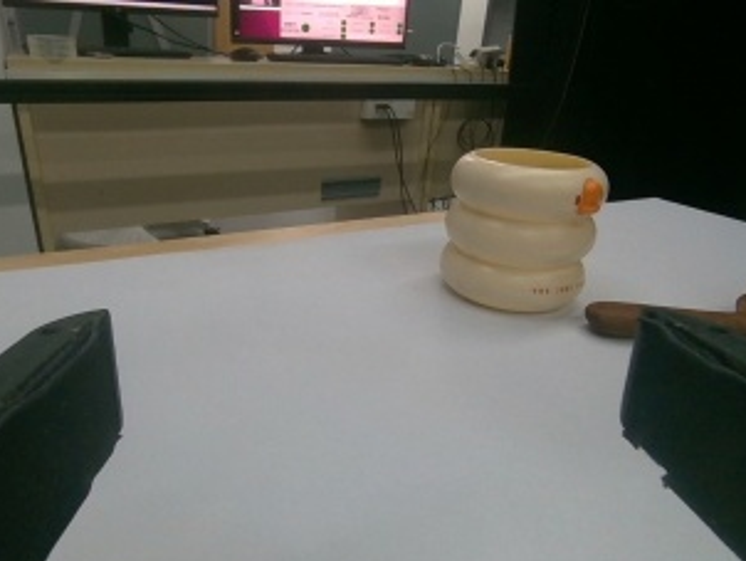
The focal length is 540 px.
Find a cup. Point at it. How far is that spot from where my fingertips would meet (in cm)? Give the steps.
Where the fingertips would meet: at (357, 332), depth ≈ 11.4 cm
Cup: at (532, 191), depth ≈ 33.4 cm
Forward = object depth − fingertip depth = 33.4 − 11.4 = 22.0 cm
Right of the fingertips ≈ 12.8 cm
Down from the fingertips ≈ -7.3 cm
Total distance = √(forward² + right² + down²) = √(22.0² + 12.8² + (-7.3)²) = 26.5 cm
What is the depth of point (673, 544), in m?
0.198
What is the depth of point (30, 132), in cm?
129.2
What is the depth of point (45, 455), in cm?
7.0
